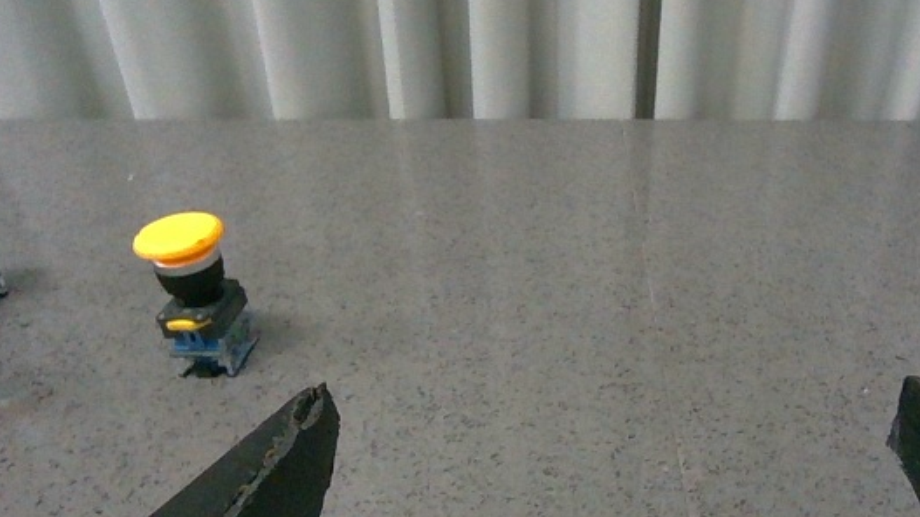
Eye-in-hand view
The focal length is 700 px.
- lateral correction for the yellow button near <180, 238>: left
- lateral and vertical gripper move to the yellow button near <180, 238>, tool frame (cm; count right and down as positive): [-17.3, 8.5]
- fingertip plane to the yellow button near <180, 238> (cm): 19.9
